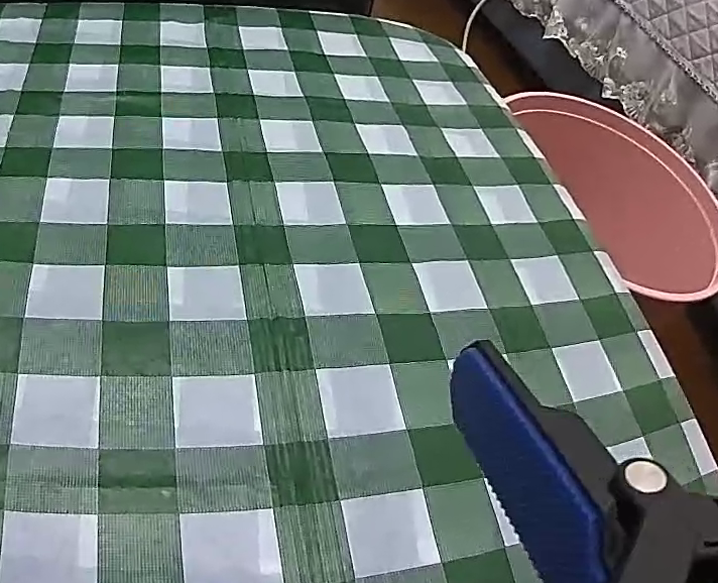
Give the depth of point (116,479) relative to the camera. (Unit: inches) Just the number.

7.9

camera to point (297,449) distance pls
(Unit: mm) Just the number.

229

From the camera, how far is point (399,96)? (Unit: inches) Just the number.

16.1

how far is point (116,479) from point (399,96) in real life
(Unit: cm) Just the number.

31.0

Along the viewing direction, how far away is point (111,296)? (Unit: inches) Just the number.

9.8

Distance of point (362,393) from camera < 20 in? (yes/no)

yes

